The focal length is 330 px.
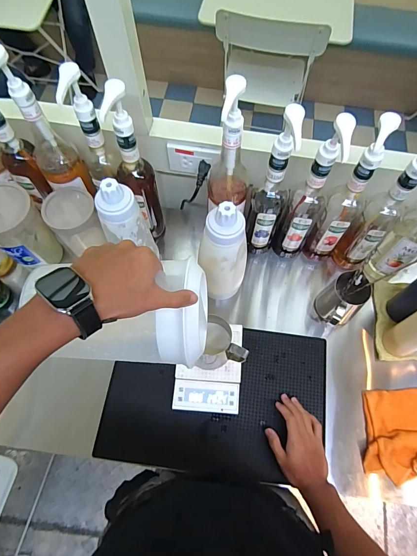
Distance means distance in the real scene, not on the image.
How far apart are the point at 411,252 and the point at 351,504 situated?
3.606 ft

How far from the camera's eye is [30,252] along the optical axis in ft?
2.322

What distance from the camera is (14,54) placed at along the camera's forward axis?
1959 millimetres

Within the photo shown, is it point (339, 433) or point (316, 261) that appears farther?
point (339, 433)

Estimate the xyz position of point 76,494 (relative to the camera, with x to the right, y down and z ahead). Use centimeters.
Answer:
(-52.7, 86.9, 126.5)

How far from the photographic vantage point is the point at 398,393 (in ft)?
2.176

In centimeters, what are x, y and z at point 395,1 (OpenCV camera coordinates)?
(112.4, -164.2, 206.7)

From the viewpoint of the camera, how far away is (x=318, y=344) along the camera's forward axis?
712 millimetres

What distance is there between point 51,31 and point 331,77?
155.9cm

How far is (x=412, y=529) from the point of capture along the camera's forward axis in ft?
3.856

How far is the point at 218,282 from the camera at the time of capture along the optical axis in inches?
26.21

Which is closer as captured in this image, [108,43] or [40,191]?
[108,43]

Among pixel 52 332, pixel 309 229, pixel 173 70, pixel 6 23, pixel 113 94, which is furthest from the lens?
pixel 173 70

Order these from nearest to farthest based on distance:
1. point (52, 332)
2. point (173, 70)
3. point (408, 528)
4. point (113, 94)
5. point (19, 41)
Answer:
1. point (52, 332)
2. point (113, 94)
3. point (408, 528)
4. point (19, 41)
5. point (173, 70)

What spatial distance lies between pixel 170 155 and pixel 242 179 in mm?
169

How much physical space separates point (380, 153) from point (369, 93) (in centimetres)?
197.7

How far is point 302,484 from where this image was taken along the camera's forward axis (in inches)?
21.72

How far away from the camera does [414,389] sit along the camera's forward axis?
0.670 metres

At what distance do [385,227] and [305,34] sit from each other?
982 millimetres

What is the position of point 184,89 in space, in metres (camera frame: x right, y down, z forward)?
(-0.153, -1.229, 2.279)

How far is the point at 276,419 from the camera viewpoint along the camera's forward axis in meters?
0.643

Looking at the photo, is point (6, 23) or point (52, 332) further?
point (6, 23)

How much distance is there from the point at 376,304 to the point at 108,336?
61.9 cm
